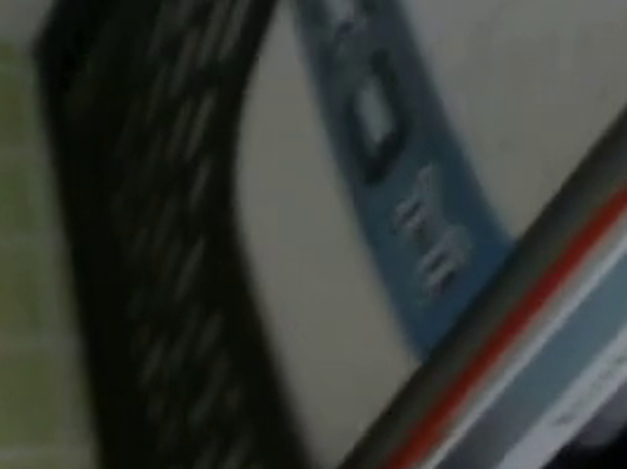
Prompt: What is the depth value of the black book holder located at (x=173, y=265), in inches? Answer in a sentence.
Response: From where the picture was taken, the black book holder located at (x=173, y=265) is about 18.3 inches away.

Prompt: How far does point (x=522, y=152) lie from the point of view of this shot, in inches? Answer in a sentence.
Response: By my estimate, point (x=522, y=152) is 11.9 inches from the camera.

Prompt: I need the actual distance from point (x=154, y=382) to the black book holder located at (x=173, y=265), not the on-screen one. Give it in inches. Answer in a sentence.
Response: The straight-line distance between point (x=154, y=382) and the black book holder located at (x=173, y=265) is 1.5 inches.

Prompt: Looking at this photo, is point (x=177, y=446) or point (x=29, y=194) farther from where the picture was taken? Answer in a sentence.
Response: Between point (x=177, y=446) and point (x=29, y=194), the greater distance from the camera belongs to point (x=29, y=194).

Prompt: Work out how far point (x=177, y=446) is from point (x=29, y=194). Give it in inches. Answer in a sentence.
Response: The distance of point (x=177, y=446) from point (x=29, y=194) is about 5.9 inches.

